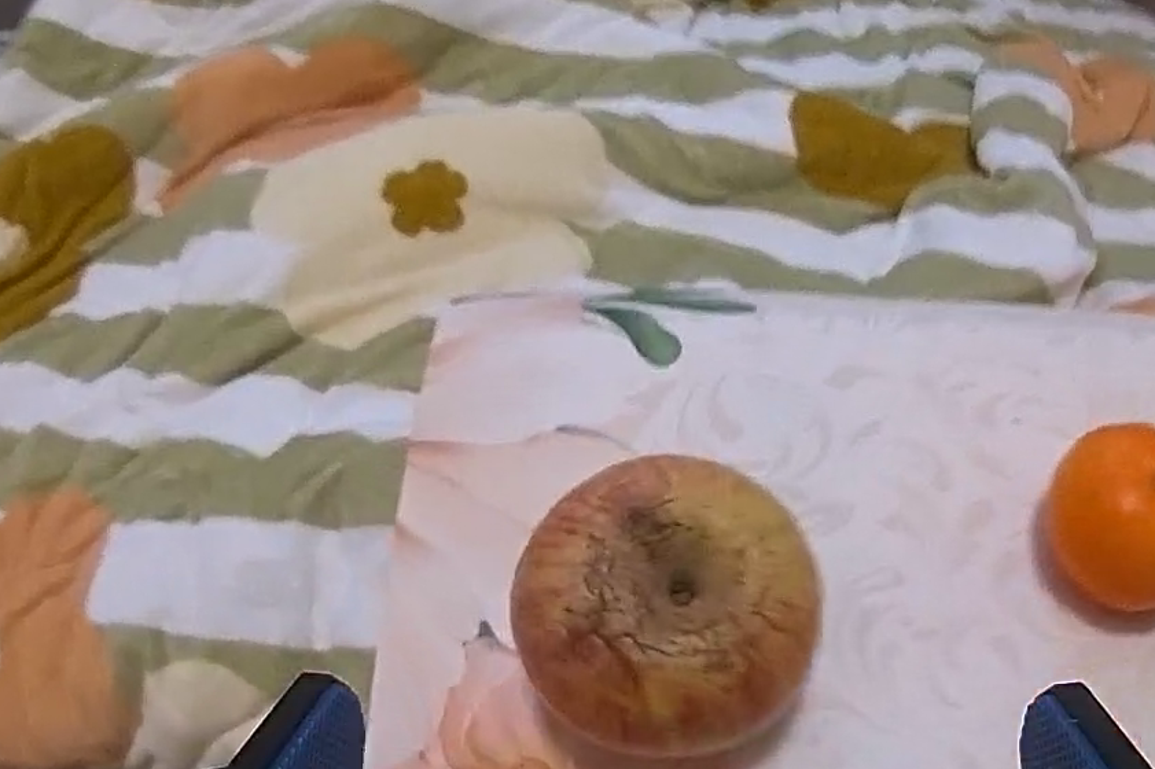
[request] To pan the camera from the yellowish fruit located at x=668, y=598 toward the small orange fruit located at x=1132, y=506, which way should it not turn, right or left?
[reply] left
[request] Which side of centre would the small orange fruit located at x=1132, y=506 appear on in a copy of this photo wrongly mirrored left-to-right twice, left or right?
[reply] right
